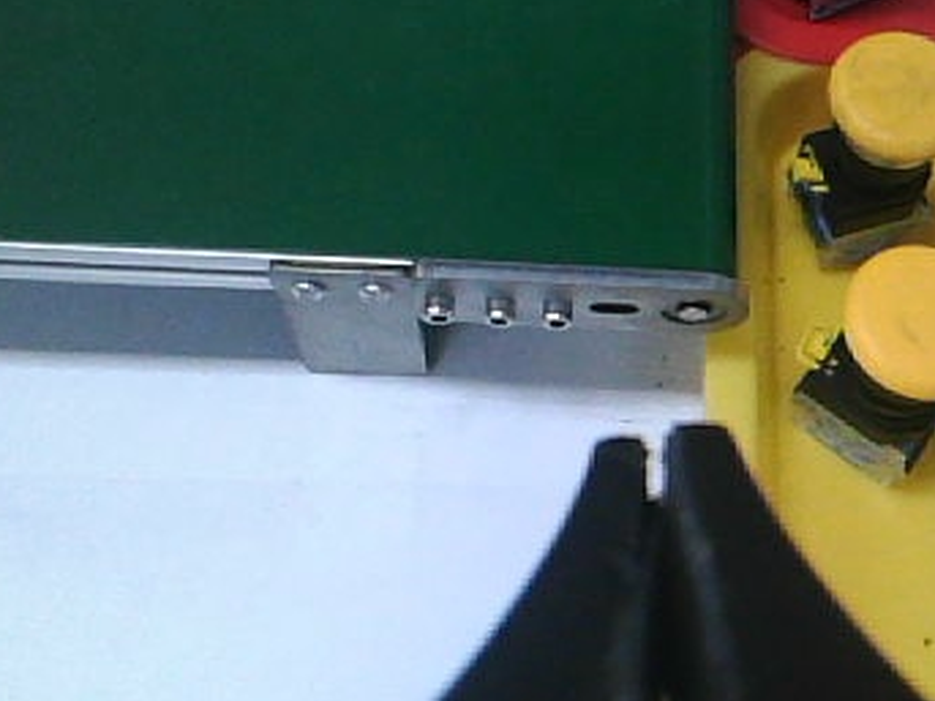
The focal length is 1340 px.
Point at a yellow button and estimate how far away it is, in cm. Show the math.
Position in the image: (920, 312)
Edges: (922, 246), (922, 399)
Apparent size = 399 - 246 = 153 px
True size ≈ 3.7 cm
Distance = focal length * true size / apparent size = 1340 * 3.7 / 153 = 32.4 cm
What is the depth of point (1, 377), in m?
0.37
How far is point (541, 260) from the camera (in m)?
0.32
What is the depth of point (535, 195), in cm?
32.7
